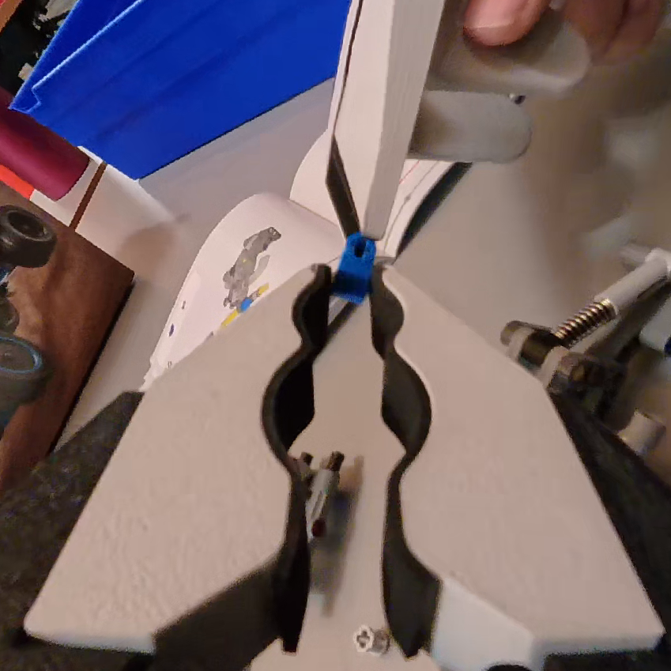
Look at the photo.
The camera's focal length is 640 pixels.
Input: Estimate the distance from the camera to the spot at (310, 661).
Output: 20.0 cm from the camera.
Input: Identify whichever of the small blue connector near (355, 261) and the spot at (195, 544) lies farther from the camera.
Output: The small blue connector near (355, 261), it's more distant.
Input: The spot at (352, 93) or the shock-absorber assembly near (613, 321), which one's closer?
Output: The spot at (352, 93) is closer to the camera.
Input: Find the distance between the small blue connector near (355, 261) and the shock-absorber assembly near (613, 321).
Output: Approximately 8.0 cm.
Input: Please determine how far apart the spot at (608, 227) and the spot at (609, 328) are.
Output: They're about 4.7 cm apart.
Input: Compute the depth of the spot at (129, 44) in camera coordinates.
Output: 39.9 cm from the camera.
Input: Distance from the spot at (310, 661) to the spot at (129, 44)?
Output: About 36.6 cm.
